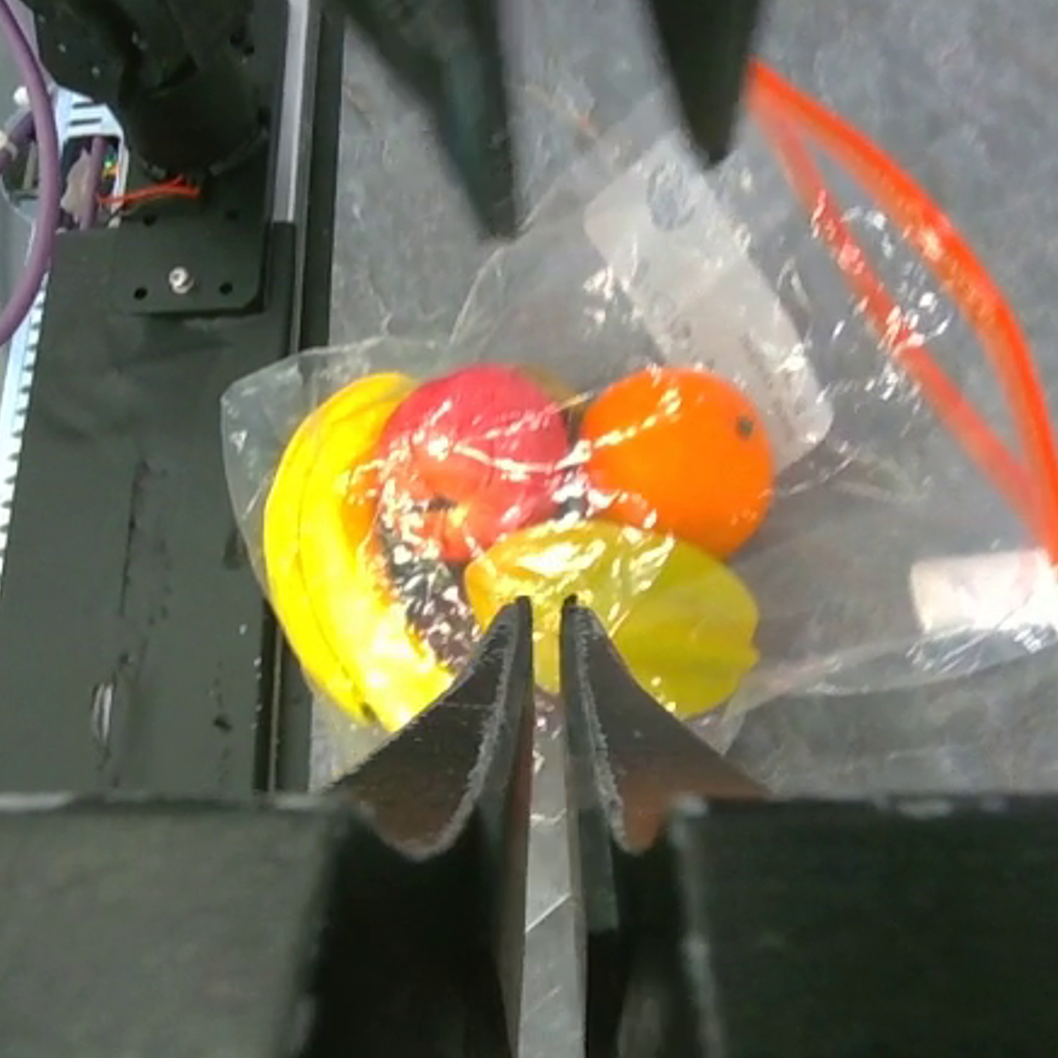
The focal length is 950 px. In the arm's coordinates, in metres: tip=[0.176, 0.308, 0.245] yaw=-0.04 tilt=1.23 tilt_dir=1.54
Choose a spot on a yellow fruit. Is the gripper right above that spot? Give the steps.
Yellow fruit: at (679, 613)
Where the gripper would land: (567, 770)
Gap right in the image ≈ 0.038 m
Gap up in the image ≈ 0.042 m
Image right, in the arm's axes = (cos(yaw), sin(yaw)) = (cos(-0.04), sin(-0.04)) = (0.999, -0.040)
Image up, in the arm's axes = (-sin(yaw), cos(yaw)) = (0.040, 0.999)
Move = gap right × image right + gap up × image up = 0.038 × (0.999, -0.040) + 0.042 × (0.040, 0.999) = (0.040, 0.040) m
Target = tip + move = (0.176, 0.308) + (0.040, 0.040) = (0.216, 0.348) m
Distance to move = √(0.040² + 0.040²) = 0.057 m
Lined up (within 0.02 m)? 0.057 ≥ 0.02, so no
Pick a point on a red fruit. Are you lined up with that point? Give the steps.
Red fruit: at (475, 444)
Where the gripper would land: (567, 770)
Gap right in the image ≈ -0.027 m
Gap up in the image ≈ 0.095 m
Image right, in the arm's axes = (cos(yaw), sin(yaw)) = (cos(-0.04), sin(-0.04)) = (0.999, -0.040)
Image up, in the arm's axes = (-sin(yaw), cos(yaw)) = (0.040, 0.999)
Move = gap right × image right + gap up × image up = -0.027 × (0.999, -0.040) + 0.095 × (0.040, 0.999) = (-0.023, 0.096) m
Target = tip + move = (0.176, 0.308) + (-0.023, 0.096) = (0.153, 0.404) m
Distance to move = √((-0.023)² + 0.096²) = 0.099 m
Lined up (within 0.02 m)? 0.099 ≥ 0.02, so no
